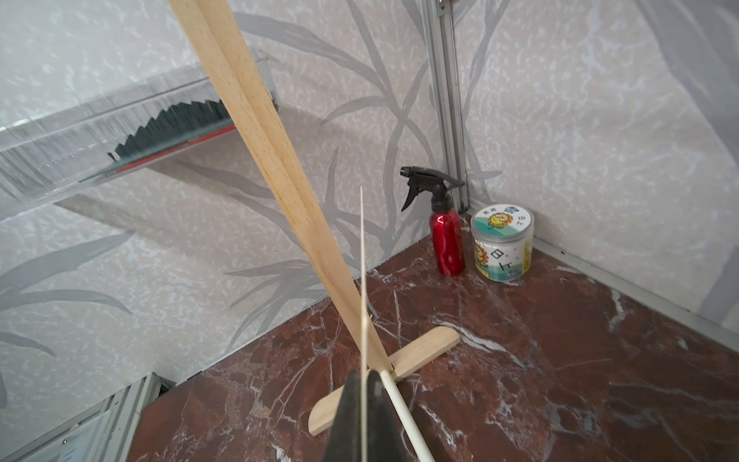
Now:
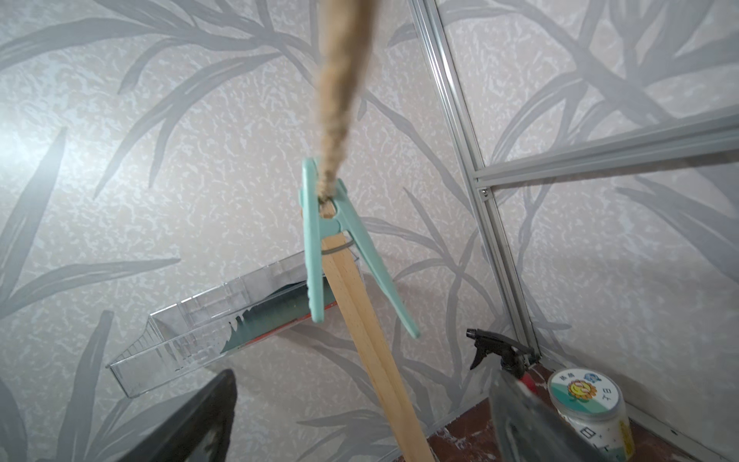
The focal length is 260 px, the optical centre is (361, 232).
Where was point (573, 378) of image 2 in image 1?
[494, 212]
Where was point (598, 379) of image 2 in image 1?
[516, 210]
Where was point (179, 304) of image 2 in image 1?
[10, 128]
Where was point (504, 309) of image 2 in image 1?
[443, 163]
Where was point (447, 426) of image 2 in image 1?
[376, 268]
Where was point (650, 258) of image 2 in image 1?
[603, 69]
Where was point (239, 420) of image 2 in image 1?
[153, 273]
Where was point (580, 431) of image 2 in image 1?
[490, 253]
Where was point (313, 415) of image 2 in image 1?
[242, 266]
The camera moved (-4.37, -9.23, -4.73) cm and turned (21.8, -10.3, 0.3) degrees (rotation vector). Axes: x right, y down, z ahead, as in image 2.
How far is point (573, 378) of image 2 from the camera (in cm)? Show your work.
Same point in image 1: (494, 212)
Lens distortion: small, but non-square pixels can throw off triangulation
Estimated depth ≈ 39.3 cm
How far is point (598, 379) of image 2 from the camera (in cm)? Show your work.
Same point in image 1: (516, 210)
Lens distortion: small, but non-square pixels can throw off triangulation
Estimated depth ≈ 37.7 cm
